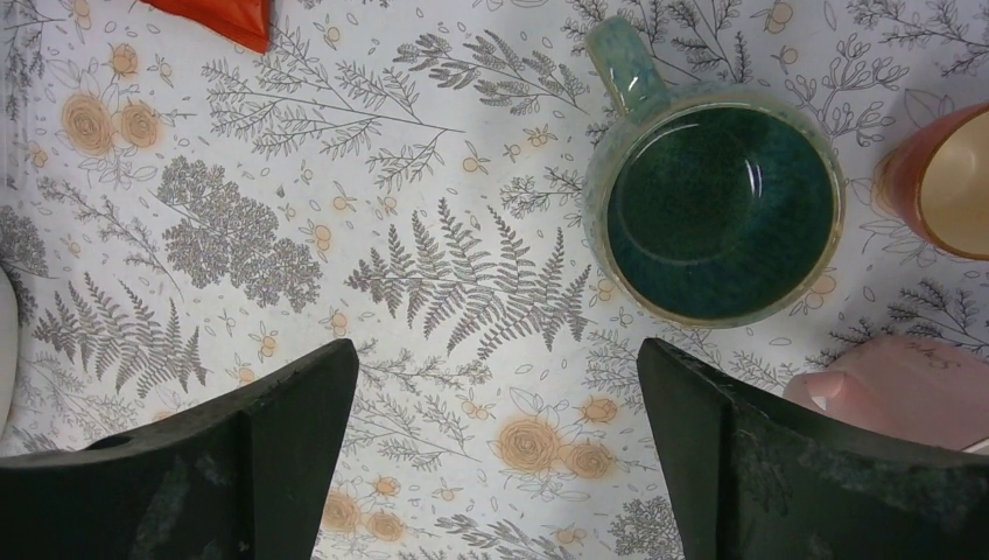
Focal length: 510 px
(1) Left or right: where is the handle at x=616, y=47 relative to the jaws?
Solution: Right
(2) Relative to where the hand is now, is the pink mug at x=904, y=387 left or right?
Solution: Right
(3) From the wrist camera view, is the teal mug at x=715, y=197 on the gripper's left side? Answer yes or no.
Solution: No
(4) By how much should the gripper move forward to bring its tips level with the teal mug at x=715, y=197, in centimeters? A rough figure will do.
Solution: Approx. 12 cm
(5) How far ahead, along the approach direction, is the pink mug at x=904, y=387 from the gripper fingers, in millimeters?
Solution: Approx. 24 mm
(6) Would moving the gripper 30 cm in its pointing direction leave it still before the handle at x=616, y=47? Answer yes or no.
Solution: No
